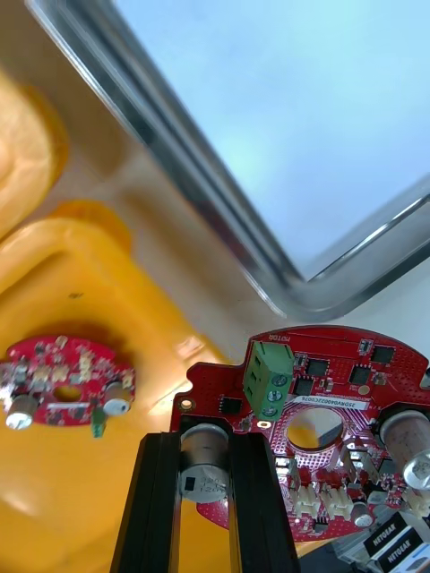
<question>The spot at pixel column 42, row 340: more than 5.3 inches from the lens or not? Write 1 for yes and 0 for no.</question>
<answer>1</answer>
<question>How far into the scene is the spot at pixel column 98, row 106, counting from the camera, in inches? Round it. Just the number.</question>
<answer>7</answer>
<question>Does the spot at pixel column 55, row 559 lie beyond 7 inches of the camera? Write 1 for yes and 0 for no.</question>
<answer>1</answer>
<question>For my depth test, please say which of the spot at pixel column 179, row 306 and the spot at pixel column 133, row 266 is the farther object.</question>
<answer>spot at pixel column 179, row 306</answer>
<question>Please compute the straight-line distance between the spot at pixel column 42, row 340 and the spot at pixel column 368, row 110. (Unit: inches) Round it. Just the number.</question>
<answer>9</answer>
